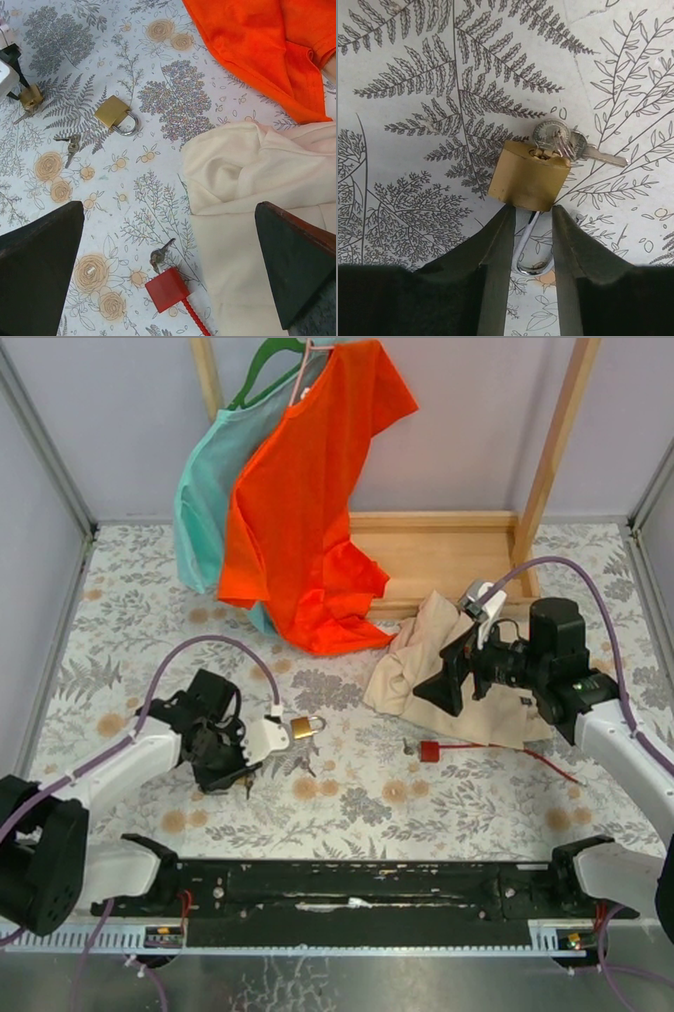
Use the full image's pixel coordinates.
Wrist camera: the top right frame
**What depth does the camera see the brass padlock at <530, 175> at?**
13 cm

